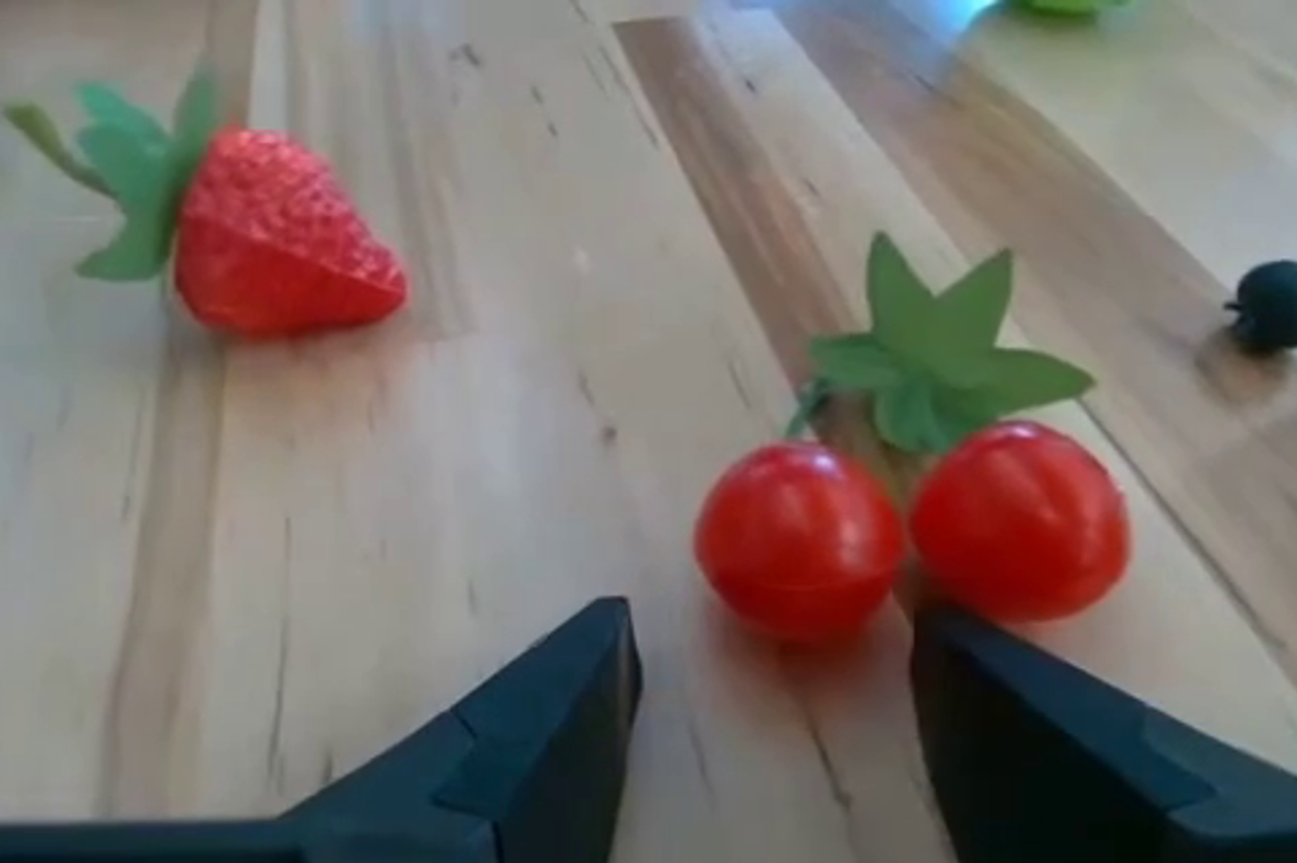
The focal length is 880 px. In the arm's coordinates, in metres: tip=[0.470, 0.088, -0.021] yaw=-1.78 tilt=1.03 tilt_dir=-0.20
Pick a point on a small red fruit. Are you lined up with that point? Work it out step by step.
Small red fruit: at (799, 529)
Going straight down, the gripper lands at: (770, 647)
Error right in the picture ~ 0.003 m
Error up in the picture ~ 0.011 m
Picture right, in the arm's axes = (cos(yaw), sin(yaw)) = (cos(-1.78), sin(-1.78)) = (-0.208, -0.978)
Picture up, in the arm's axes = (-sin(yaw), cos(yaw)) = (0.978, -0.208)
Move = error right * picture right + error up * picture up = 0.003 * (-0.208, -0.978) + 0.011 * (0.978, -0.208) = (0.010, -0.005) m
Target = tip + move = (0.470, 0.088) + (0.010, -0.005) = (0.480, 0.083) m
Length of the move = sqrt(0.010**2 + (-0.005)**2) = 0.011 m
Lined up (within 0.02 m)? 0.011 < 0.02, so yes
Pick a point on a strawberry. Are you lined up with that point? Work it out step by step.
Strawberry: at (230, 198)
Going straight down, the gripper lands at: (770, 647)
Error right in the picture ~ -0.087 m
Error up in the picture ~ 0.074 m
Picture right, in the arm's axes = (cos(yaw), sin(yaw)) = (cos(-1.78), sin(-1.78)) = (-0.208, -0.978)
Picture up, in the arm's axes = (-sin(yaw), cos(yaw)) = (0.978, -0.208)
Move = error right * picture right + error up * picture up = -0.087 * (-0.208, -0.978) + 0.074 * (0.978, -0.208) = (0.090, 0.070) m
Target = tip + move = (0.470, 0.088) + (0.090, 0.070) = (0.560, 0.158) m
Length of the move = sqrt(0.090**2 + 0.070**2) = 0.114 m
Lined up (within 0.02 m)? 0.114 >= 0.02, so no
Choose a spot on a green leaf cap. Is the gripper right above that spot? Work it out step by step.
Green leaf cap: at (133, 163)
Going straight down, the gripper lands at: (770, 647)
Error right in the picture ~ -0.106 m
Error up in the picture ~ 0.083 m
Picture right, in the arm's axes = (cos(yaw), sin(yaw)) = (cos(-1.78), sin(-1.78)) = (-0.208, -0.978)
Picture up, in the arm's axes = (-sin(yaw), cos(yaw)) = (0.978, -0.208)
Move = error right * picture right + error up * picture up = -0.106 * (-0.208, -0.978) + 0.083 * (0.978, -0.208) = (0.103, 0.086) m
Target = tip + move = (0.470, 0.088) + (0.103, 0.086) = (0.573, 0.174) m
Length of the move = sqrt(0.103**2 + 0.086**2) = 0.134 m
Lined up (within 0.02 m)? 0.134 >= 0.02, so no
